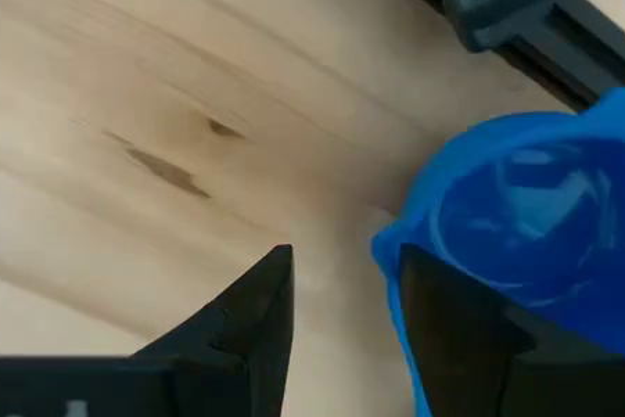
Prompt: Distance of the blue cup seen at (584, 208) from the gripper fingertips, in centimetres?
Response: 7.8

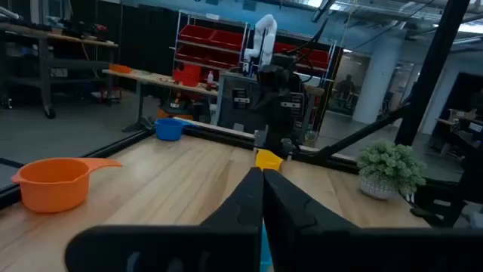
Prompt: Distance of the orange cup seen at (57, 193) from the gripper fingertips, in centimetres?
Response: 35.7

